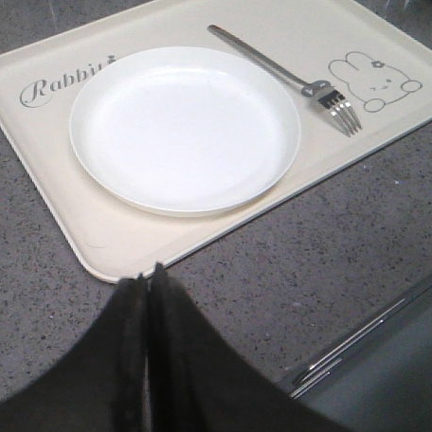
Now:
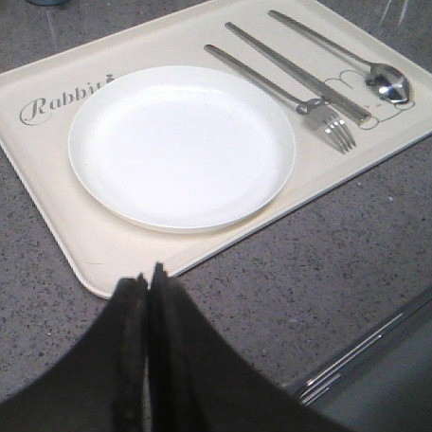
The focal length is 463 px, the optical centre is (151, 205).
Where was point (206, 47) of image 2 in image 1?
[209, 28]
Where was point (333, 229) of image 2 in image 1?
[337, 213]
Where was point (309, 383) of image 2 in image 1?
[310, 367]
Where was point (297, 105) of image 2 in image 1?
[303, 87]
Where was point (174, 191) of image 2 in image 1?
[177, 175]
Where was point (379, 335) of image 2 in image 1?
[381, 320]
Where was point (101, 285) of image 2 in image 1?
[103, 269]
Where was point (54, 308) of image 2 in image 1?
[56, 291]
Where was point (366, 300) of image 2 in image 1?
[370, 284]
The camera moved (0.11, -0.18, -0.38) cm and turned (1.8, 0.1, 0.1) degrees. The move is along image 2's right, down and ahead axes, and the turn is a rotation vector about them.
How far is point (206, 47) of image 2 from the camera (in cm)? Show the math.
Same point in image 1: (209, 28)
Lens distortion: small
With the camera's turn undone = (209, 28) rotated by (-1.8, -0.1, -0.1) degrees = (207, 44)
Parallax in y = 44 − 47 = -3 px, too small to triangulate
Depth ≈ 47.9 cm
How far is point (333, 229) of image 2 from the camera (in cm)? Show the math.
Same point in image 1: (337, 213)
Lens distortion: small
With the camera's turn undone = (337, 213) rotated by (-1.8, -0.1, -0.1) degrees = (336, 227)
Parallax in x = 336 − 333 = 3 px, too small to triangulate
Depth ≈ 34.7 cm
